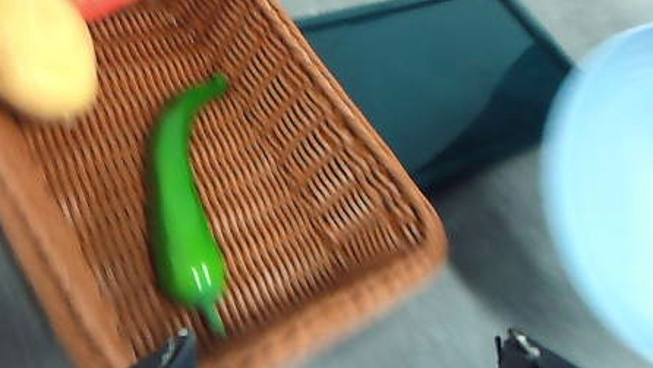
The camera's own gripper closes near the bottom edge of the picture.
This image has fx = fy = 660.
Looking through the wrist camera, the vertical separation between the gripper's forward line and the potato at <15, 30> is 0.045 metres up.
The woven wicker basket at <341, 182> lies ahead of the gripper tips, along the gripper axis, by 0.256 metres.
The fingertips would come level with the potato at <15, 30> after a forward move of 0.217 metres.
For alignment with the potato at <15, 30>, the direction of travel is left.
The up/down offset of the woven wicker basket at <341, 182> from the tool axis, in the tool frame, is 0.044 metres down.
